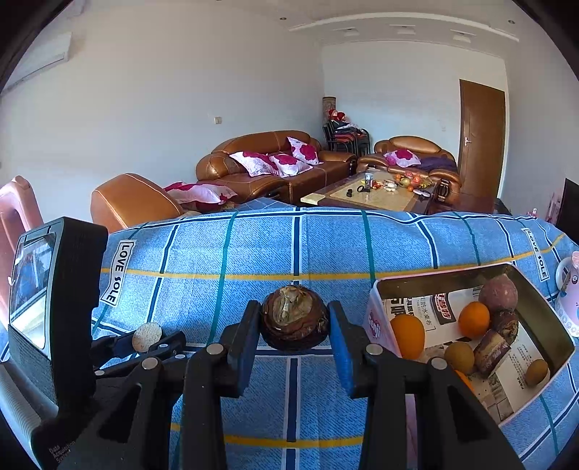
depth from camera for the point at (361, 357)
0.07 meters.
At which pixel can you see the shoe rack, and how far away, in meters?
Not in view.
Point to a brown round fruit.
(294, 316)
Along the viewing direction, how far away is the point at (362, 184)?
1.68 meters.
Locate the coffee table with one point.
(376, 191)
